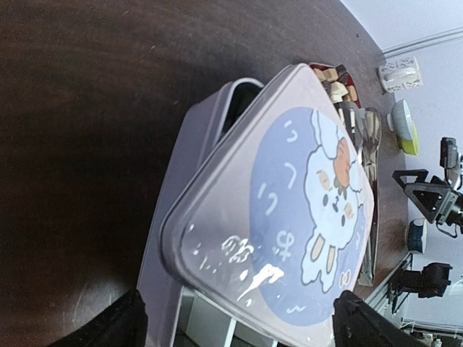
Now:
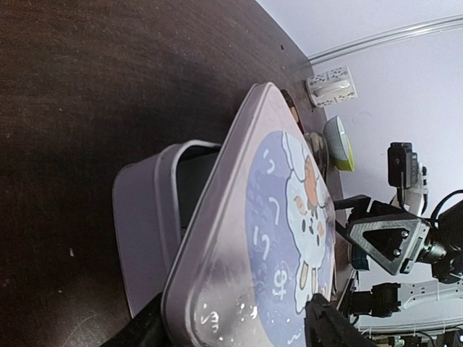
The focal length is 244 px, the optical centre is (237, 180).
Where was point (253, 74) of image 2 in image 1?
[332, 49]
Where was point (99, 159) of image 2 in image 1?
[236, 65]
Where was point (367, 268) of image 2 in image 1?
[420, 250]
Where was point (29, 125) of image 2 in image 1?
[199, 36]
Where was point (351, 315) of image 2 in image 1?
[398, 294]
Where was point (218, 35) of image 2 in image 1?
[305, 16]
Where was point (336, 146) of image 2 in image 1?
[402, 126]
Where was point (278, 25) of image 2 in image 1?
[354, 17]
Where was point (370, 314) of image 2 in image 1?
[417, 293]
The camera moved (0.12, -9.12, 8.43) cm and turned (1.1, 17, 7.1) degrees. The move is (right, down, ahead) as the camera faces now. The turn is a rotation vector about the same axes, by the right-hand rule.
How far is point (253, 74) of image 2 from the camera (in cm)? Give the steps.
In image 1: (332, 49)
Lens distortion: too large to triangulate
Depth ≈ 32.4 cm
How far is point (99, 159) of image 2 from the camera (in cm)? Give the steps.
In image 1: (236, 65)
Lens distortion: too large to triangulate
Depth ≈ 12.5 cm
